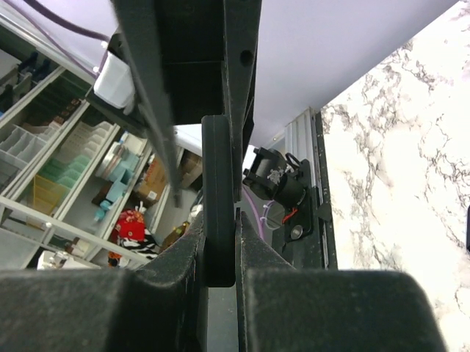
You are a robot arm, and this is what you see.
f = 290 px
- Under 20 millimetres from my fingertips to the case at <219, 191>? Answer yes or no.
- no
